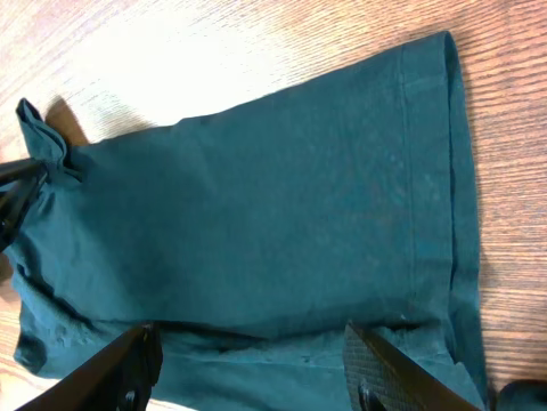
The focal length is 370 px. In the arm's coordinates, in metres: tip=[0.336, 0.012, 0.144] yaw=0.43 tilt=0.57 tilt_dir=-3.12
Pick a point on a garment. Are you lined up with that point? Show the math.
Garment: at (267, 195)
Going straight down, the gripper lands at: (381, 215)
Error right in the image ≈ -0.081 m
Error up in the image ≈ 0.003 m
Image right, in the arm's axes = (cos(yaw), sin(yaw)) = (cos(0.43), sin(0.43)) = (0.909, 0.417)
Image up, in the arm's axes = (-sin(yaw), cos(yaw)) = (-0.417, 0.909)
Move = error right * image right + error up * image up = -0.081 * (0.909, 0.417) + 0.003 * (-0.417, 0.909) = (-0.075, -0.031) m
New position = tip + move = (0.336, 0.012) + (-0.075, -0.031) = (0.261, -0.019) m
Distance to move = sqrt((-0.075)^2 + (-0.031)^2) = 0.081 m
Lined up (within 0.02 m)? 0.081 >= 0.02, so no
